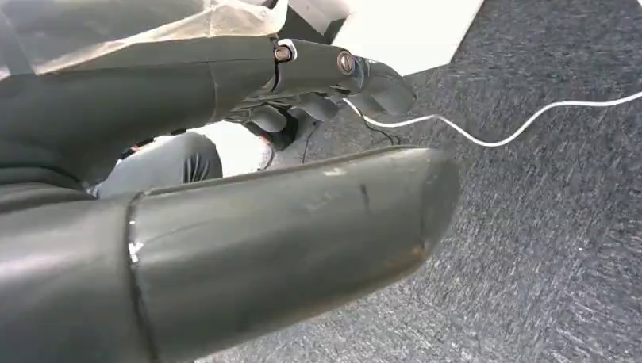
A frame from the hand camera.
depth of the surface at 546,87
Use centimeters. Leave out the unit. 69.8
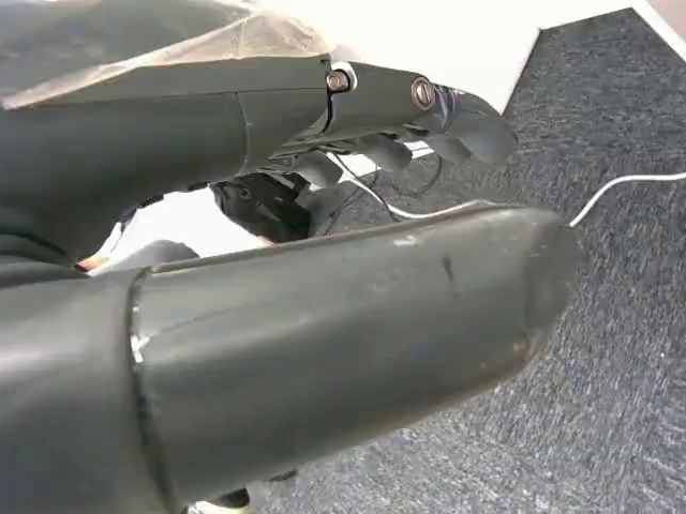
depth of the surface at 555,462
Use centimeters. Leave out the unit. 59.3
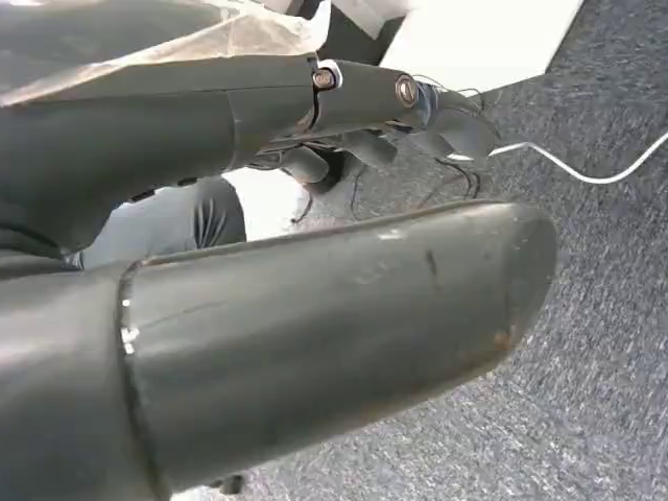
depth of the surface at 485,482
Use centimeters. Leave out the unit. 62.5
